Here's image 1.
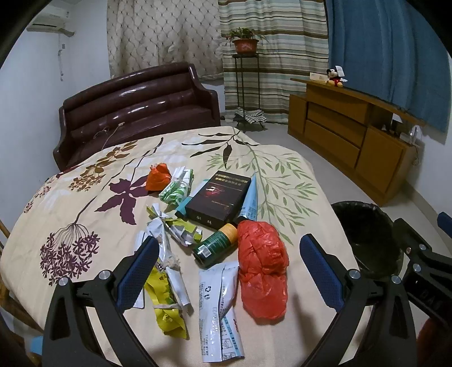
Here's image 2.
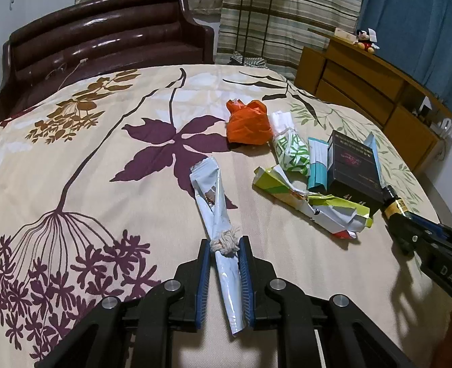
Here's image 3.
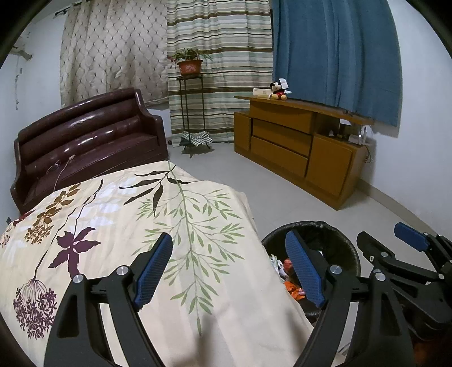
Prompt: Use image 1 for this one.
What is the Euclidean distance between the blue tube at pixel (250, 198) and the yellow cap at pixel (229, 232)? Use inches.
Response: 2.6 inches

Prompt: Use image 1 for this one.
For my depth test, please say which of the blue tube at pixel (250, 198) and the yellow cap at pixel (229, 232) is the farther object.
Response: the blue tube

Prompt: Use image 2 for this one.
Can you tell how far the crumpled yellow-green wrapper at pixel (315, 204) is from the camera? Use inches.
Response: 5.5 inches

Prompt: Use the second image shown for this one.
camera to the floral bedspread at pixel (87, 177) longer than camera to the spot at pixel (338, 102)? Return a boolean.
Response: false

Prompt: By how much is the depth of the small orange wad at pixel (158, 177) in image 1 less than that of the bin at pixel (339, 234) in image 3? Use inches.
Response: 4.0 inches

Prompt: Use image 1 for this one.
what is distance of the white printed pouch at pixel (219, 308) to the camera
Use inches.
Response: 4.4 inches

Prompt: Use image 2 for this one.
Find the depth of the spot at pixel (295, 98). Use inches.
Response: 12.2 inches

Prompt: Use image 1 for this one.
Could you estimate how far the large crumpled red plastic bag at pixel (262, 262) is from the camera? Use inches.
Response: 5.1 inches

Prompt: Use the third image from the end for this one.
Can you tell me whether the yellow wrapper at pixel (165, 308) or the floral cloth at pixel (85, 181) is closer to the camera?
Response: the yellow wrapper

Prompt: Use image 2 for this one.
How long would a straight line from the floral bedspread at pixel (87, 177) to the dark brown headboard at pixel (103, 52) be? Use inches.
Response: 73.8 inches

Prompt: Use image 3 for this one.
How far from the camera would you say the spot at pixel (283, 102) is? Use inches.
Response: 45.0 inches

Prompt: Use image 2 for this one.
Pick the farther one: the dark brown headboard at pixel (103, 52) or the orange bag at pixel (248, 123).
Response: the dark brown headboard

